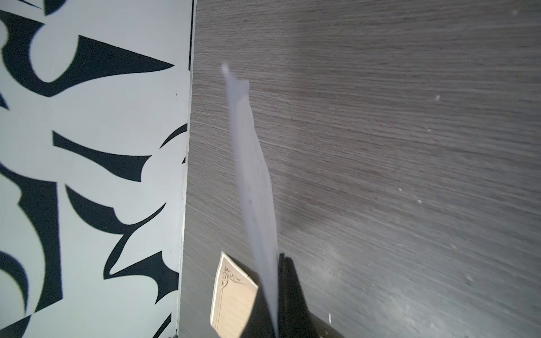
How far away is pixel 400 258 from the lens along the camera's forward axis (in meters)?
0.15

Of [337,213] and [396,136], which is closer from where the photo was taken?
[396,136]

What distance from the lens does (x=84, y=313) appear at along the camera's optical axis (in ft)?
0.96

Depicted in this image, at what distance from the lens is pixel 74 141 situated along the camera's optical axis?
24.2 centimetres

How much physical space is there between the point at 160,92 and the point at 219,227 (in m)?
0.23

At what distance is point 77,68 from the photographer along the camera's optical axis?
22.8 cm

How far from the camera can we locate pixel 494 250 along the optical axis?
0.12 meters

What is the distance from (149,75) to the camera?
291mm

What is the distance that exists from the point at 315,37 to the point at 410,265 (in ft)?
0.63

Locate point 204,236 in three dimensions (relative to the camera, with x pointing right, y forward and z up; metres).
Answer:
(-0.100, 0.265, -0.097)

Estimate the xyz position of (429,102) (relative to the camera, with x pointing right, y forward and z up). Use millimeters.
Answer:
(108, 133, 39)

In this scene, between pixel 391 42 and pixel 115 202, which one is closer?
pixel 391 42

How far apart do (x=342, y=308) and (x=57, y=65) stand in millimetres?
392

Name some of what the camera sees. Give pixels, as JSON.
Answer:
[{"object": "pale translucent sheet", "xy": [254, 181]}]

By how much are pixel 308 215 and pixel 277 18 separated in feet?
0.59

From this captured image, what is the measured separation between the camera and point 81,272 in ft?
0.92

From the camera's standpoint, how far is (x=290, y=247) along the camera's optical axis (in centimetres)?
19.8

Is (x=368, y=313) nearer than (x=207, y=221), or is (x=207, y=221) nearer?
(x=368, y=313)
